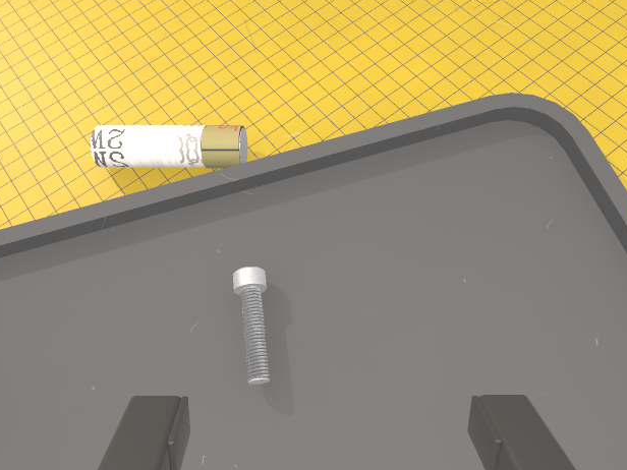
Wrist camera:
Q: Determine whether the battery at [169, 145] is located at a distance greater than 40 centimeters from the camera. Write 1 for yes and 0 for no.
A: 0
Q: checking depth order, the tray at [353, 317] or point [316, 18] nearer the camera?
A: the tray at [353, 317]
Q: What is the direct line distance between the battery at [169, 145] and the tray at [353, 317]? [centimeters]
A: 10.5 centimeters
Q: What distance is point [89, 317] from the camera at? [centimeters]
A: 20.6 centimeters
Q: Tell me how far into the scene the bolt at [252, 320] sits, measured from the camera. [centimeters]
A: 19.1 centimeters
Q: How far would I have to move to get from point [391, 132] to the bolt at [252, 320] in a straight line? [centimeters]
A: 9.8 centimeters
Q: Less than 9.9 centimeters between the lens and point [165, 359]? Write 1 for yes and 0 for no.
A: 0
